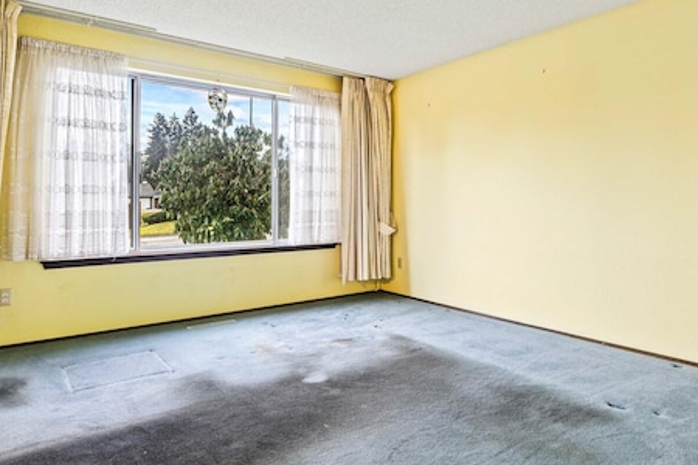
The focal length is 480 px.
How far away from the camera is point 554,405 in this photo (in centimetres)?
254

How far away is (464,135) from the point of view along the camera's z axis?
15.4 feet

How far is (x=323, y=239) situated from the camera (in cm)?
528

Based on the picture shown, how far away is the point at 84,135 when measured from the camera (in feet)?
13.0

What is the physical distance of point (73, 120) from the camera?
3.91 m

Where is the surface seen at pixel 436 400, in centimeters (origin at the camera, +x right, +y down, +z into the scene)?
(50, 94, 267)

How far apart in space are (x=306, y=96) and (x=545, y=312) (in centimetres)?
320

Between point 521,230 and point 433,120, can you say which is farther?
point 433,120

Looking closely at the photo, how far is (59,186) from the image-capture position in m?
3.86

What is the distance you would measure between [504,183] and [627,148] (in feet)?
3.73

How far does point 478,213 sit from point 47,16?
3873mm

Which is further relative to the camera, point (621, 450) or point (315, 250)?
point (315, 250)

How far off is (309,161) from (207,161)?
3.34 feet

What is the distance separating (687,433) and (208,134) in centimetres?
437

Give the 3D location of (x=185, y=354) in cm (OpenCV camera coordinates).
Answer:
(-117, 88, 362)

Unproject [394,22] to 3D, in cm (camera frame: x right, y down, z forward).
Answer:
(37, -165, 373)

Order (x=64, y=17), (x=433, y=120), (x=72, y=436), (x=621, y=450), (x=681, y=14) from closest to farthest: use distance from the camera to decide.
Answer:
(x=621, y=450) < (x=72, y=436) < (x=681, y=14) < (x=64, y=17) < (x=433, y=120)

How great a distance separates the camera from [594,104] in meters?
3.54

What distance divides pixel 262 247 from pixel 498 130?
8.49ft

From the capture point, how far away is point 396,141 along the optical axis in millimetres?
5585

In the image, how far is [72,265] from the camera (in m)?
4.02

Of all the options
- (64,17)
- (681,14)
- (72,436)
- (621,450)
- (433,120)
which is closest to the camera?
(621,450)

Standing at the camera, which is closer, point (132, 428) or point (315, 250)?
point (132, 428)
